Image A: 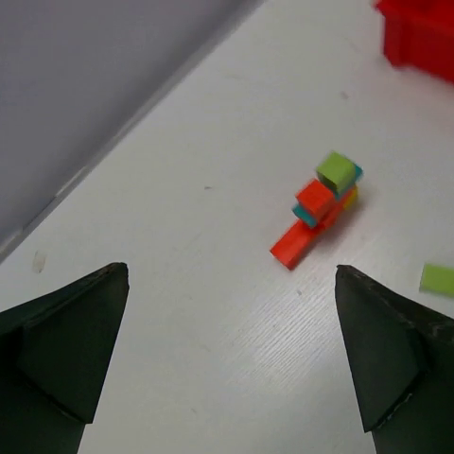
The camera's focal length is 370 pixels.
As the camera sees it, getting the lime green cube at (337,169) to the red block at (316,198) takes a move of 2.0 cm to the left, 2.6 cm down and 0.3 cm back.
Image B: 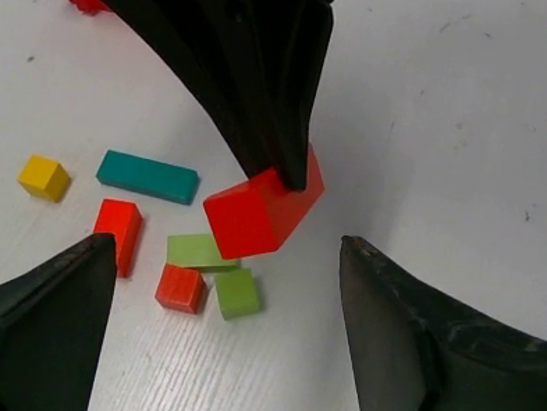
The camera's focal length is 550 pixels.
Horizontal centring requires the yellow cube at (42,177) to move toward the right.
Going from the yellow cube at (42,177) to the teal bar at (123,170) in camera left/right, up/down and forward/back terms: 5.9 cm to the right, 0.6 cm up and 1.1 cm forward.
